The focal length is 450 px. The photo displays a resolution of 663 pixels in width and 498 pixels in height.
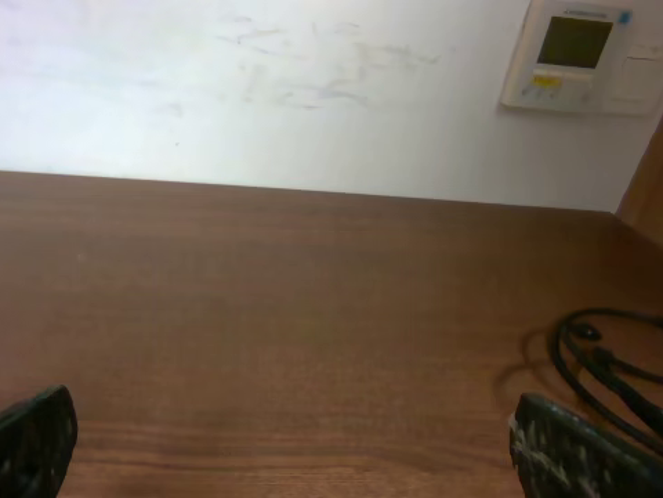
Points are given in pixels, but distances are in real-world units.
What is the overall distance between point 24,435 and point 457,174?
64.3 centimetres

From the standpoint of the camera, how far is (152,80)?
0.528 meters

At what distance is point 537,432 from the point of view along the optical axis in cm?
8.8

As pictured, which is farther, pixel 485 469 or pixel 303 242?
pixel 303 242

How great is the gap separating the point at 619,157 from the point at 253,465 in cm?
67.8

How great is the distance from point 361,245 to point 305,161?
16.5 centimetres

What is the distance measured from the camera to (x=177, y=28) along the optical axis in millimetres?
504

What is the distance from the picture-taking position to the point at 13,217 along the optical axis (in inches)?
17.84

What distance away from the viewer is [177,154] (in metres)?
0.578

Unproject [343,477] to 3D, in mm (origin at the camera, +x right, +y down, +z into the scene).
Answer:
(7, 135, 266)

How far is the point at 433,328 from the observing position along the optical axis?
0.403 meters

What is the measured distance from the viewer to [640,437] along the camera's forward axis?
0.332 meters

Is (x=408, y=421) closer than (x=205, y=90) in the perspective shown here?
Yes

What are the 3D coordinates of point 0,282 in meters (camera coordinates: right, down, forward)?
(-0.286, 0.029, 0.363)

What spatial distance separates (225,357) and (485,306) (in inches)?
10.12

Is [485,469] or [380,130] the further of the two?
[380,130]

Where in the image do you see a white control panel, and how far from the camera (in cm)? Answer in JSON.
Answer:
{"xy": [579, 56], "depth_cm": 59.0}

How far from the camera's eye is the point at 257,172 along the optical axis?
0.608 metres
